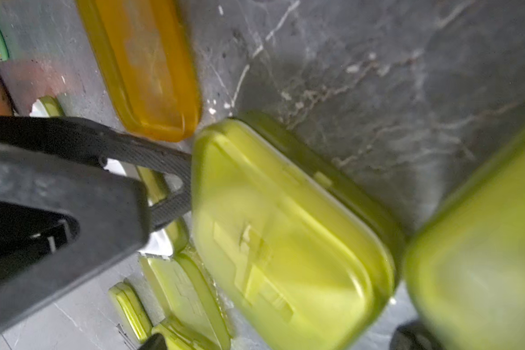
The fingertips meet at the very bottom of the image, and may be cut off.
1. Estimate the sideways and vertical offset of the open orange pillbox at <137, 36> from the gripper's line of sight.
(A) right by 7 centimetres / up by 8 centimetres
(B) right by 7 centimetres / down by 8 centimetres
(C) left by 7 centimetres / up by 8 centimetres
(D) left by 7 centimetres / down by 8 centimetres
(C)
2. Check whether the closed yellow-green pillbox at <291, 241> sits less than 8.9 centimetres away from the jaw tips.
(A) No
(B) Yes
(B)
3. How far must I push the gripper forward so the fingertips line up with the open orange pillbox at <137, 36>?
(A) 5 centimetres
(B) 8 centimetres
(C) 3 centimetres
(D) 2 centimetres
(B)
